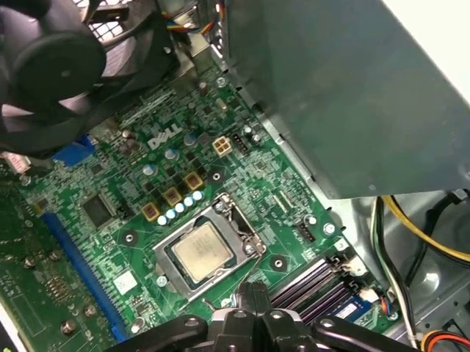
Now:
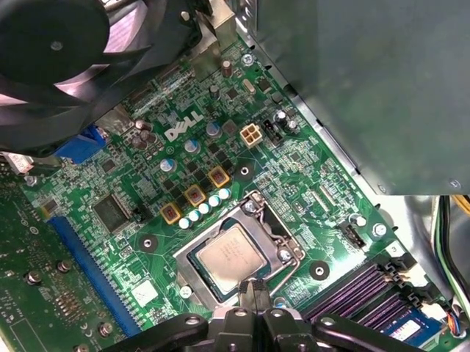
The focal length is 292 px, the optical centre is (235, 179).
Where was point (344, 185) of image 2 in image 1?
[300, 190]
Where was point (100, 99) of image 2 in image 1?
[93, 112]
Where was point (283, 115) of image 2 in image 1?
[249, 130]
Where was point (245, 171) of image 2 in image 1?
[217, 177]
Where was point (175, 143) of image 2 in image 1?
[157, 151]
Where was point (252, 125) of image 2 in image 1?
[222, 138]
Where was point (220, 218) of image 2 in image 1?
[194, 216]
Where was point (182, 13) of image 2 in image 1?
[164, 48]
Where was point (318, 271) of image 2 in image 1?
[277, 264]
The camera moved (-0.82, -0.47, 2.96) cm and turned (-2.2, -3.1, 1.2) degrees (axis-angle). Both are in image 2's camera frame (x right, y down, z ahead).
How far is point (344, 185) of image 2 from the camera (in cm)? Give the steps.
In image 1: (300, 190)
Lens distortion: small
Without the rotation = (300, 190) rotated by (2.2, 3.1, -1.2) degrees = (317, 177)
Parallax in x = 317 - 344 = -27 px
Pixels from centre = 317 - 235 = 82 px
Depth = (focal length · move right - pixels from centre · move ahead) / parallax = (292 · (-0.82) - 82 · 2.96) / (-27) = (-239.44 - 242.72) / (-27) = -482.16 / (-27) = 17.9 cm
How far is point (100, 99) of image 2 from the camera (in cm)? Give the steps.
In image 1: (93, 112)
Lens distortion: small
Without the rotation = (93, 112) rotated by (2.2, 3.1, -1.2) degrees = (109, 105)
Parallax in x = 109 - 100 = 9 px, too small to triangulate
Estimated depth ≈ 13.2 cm
